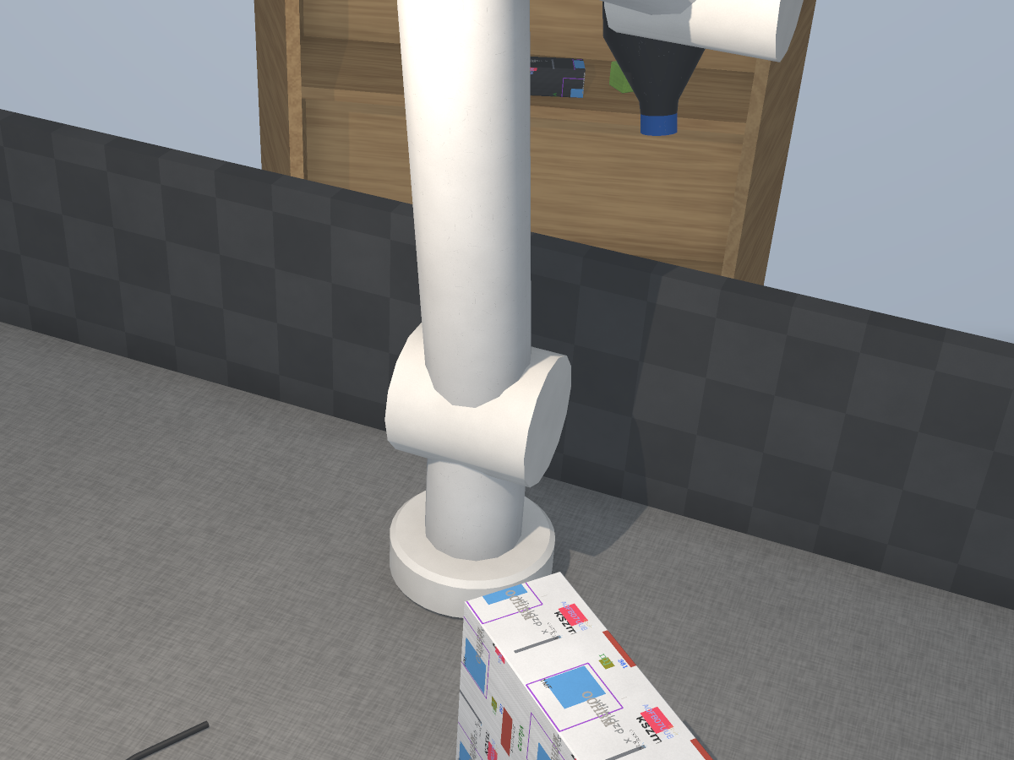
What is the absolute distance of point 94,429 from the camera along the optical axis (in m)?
1.098

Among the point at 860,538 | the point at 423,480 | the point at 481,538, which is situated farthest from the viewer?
the point at 423,480

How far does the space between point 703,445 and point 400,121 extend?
3.511 feet

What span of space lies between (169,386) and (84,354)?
0.094 metres

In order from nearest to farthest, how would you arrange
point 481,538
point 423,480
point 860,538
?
1. point 481,538
2. point 860,538
3. point 423,480

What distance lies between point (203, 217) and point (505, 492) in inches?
14.04

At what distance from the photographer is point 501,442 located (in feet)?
2.820

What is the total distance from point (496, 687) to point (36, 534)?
447 mm

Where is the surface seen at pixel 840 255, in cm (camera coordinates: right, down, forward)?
(73.6, -27.5, 299.4)

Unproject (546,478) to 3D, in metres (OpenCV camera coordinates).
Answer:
(0.031, 0.078, 1.079)

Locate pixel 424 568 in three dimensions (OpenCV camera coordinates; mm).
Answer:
(-56, 129, 928)

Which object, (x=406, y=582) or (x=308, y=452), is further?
(x=308, y=452)

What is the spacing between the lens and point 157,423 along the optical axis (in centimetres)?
111.0

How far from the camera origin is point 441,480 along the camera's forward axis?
91.1 cm

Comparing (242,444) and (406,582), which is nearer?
(406,582)

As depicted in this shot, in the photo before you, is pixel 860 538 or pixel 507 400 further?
pixel 860 538

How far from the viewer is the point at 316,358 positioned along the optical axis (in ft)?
3.634

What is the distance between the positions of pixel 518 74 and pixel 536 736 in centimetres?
33.8

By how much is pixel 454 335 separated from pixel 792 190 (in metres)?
2.226

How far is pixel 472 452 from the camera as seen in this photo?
2.864ft

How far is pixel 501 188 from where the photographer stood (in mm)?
751

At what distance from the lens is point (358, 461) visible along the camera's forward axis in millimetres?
1083

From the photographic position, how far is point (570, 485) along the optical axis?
1073 mm
